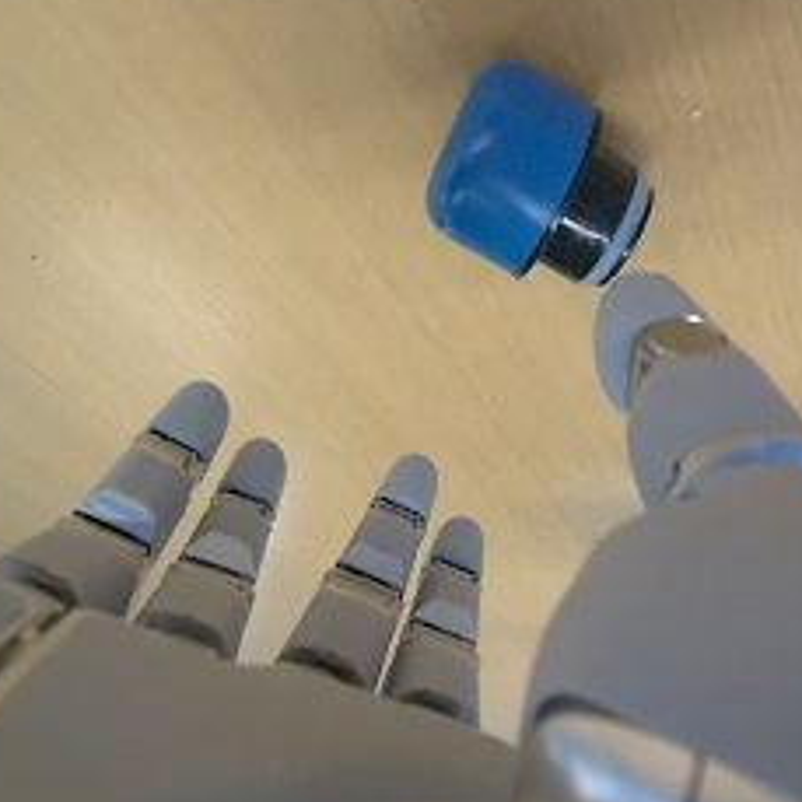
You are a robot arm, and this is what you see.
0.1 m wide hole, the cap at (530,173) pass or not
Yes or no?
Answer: Yes
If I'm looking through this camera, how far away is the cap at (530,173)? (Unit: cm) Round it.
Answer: The camera is 19 cm from the cap at (530,173).
